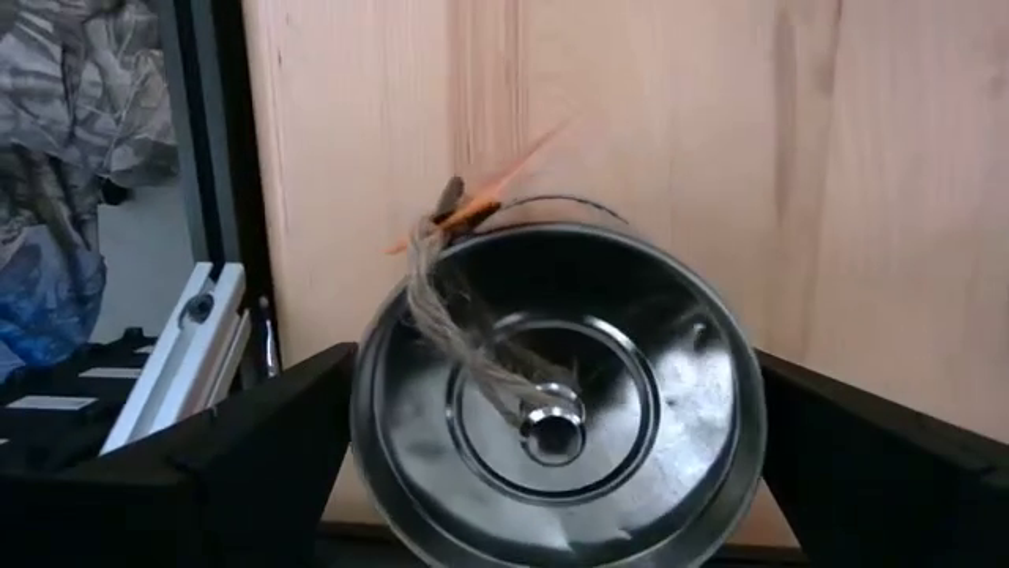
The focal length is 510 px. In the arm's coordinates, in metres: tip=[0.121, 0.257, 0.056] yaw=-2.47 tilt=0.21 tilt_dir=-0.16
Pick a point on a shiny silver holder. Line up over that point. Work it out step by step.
Shiny silver holder: pixel (555, 393)
Going straight down, the gripper lands at: (551, 368)
Offset right in the image: about 0.001 m
Offset up in the image: about 0.007 m (measured in the arm's xy plane; from this camera angle, the point appears below the landing spot)
Image right, in the arm's axes = (cos(yaw), sin(yaw)) = (cos(-2.47), sin(-2.47)) = (-0.783, -0.622)
Image up, in the arm's axes = (-sin(yaw), cos(yaw)) = (0.622, -0.783)
Move = offset right * image right + offset up * image up = 0.001 * (-0.783, -0.622) + 0.007 * (0.622, -0.783) = (0.004, -0.006) m
Target = tip + move = (0.121, 0.257) + (0.004, -0.006) = (0.125, 0.251) m
Length of the move = sqrt(0.004^2 + (-0.006)^2) = 0.007 m
Lined up already (within 0.02 m)? 0.007 < 0.02, so yes
